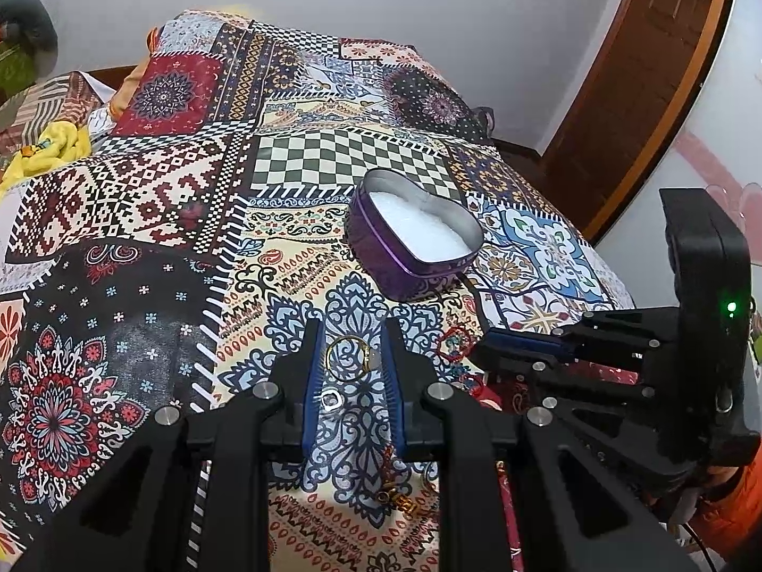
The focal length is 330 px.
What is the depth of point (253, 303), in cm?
17.2
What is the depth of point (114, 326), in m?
0.129
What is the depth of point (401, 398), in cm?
7.9
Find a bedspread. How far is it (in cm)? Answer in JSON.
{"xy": [148, 274], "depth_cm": 15.9}
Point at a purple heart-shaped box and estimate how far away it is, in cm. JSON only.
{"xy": [423, 257], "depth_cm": 19.4}
